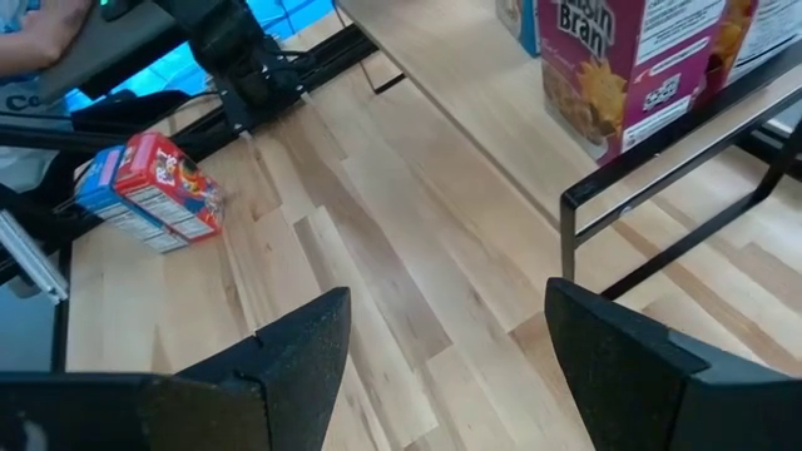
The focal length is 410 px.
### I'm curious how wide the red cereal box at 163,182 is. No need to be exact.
8 centimeters

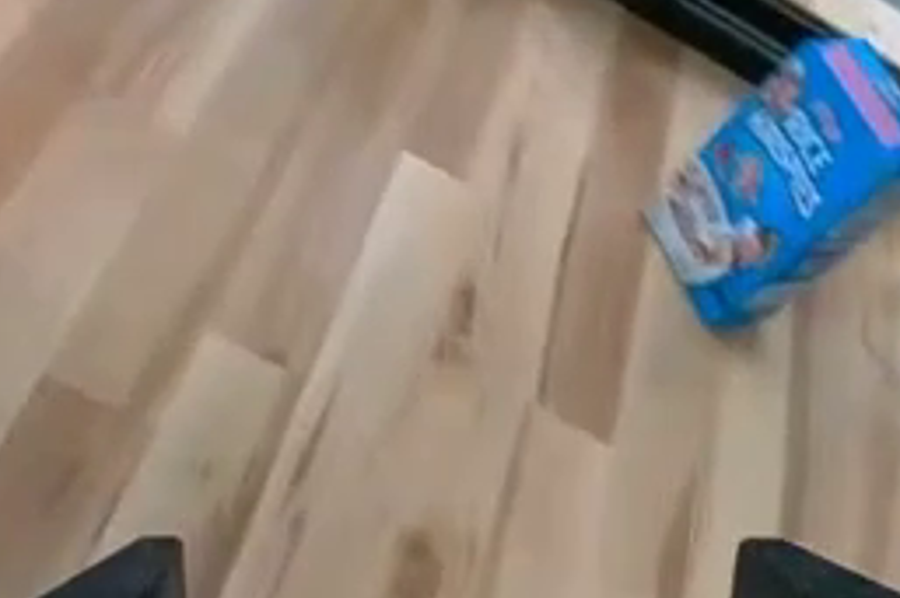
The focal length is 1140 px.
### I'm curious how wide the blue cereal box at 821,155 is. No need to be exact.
8 centimeters

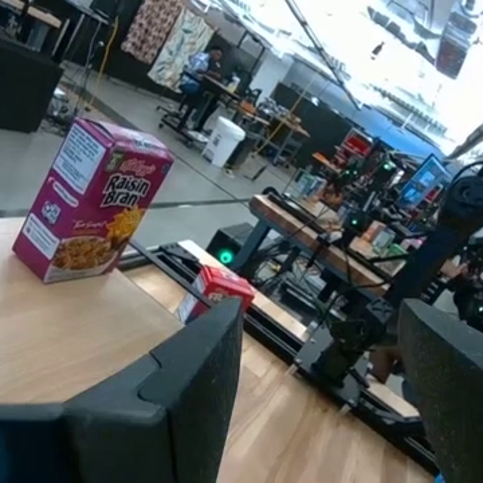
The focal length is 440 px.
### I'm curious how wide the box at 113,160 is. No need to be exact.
8 centimeters

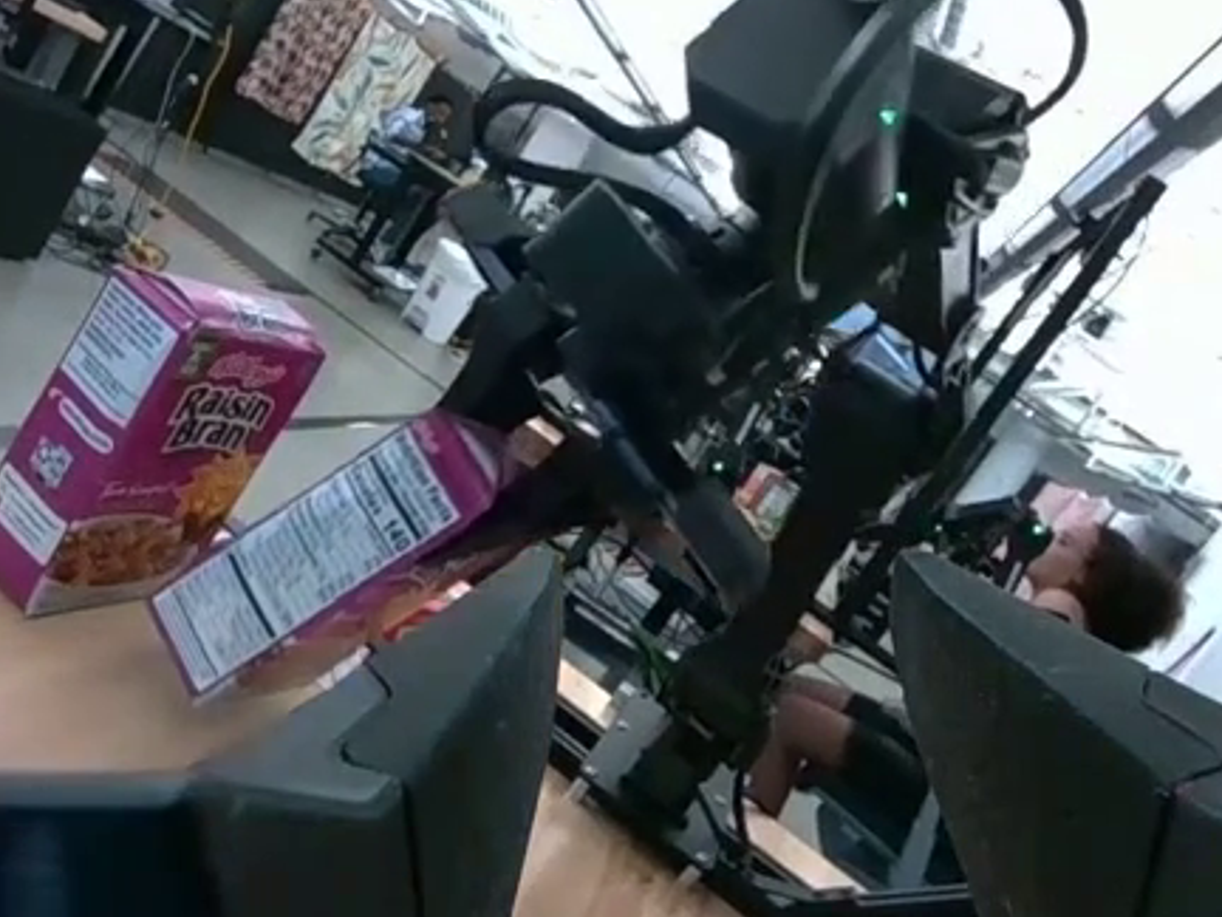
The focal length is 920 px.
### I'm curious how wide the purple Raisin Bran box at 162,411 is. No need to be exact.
8 centimeters

